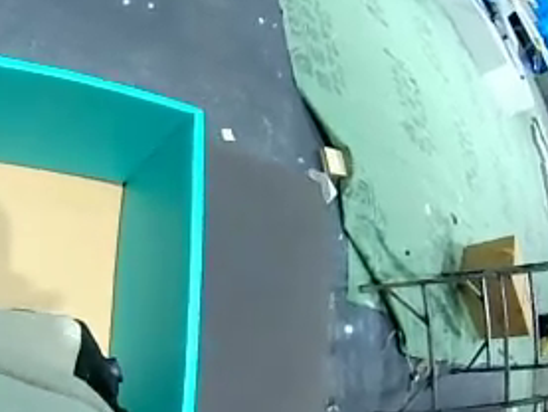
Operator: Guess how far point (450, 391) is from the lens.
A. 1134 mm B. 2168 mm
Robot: B. 2168 mm
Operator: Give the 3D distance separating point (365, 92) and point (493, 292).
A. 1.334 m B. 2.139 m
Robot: A. 1.334 m
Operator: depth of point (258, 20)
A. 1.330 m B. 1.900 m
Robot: B. 1.900 m
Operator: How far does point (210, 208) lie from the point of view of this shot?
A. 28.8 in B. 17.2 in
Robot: B. 17.2 in
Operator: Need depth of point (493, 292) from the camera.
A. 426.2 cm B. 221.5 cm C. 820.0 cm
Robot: B. 221.5 cm
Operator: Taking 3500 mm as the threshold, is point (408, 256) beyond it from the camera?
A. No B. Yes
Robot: A. No
